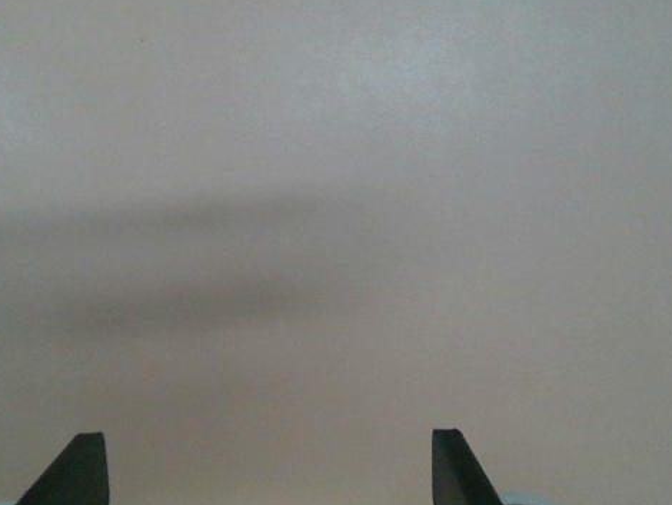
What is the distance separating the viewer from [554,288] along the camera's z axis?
629mm

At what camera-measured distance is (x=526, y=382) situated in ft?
2.15

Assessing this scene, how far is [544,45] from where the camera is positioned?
0.57 metres

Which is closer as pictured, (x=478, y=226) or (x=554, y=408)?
(x=478, y=226)

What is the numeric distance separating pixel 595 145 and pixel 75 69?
555 millimetres

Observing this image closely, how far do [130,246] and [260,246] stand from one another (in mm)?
146

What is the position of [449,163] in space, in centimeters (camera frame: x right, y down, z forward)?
(12.0, -9.5, 59.5)

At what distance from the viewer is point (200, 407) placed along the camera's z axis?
2.138 feet

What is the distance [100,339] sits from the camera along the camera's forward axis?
63.0 centimetres

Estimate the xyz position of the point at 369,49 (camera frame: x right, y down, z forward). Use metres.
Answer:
(0.034, -0.209, 0.566)

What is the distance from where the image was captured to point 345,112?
580 mm

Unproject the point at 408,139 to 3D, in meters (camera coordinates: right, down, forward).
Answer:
(0.076, -0.120, 0.588)

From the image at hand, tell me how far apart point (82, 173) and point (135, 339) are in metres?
0.20

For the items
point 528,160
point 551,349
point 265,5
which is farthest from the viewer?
point 551,349

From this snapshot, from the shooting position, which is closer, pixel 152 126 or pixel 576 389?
pixel 152 126

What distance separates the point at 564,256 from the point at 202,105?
16.77 inches

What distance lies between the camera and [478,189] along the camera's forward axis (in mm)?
602

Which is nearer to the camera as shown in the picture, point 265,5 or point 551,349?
point 265,5

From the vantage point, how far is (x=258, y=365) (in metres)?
0.64

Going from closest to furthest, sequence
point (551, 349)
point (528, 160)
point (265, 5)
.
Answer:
point (265, 5) → point (528, 160) → point (551, 349)

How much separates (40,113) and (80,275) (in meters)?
0.18

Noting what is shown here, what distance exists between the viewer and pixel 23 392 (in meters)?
0.64

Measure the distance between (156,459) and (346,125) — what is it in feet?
1.50
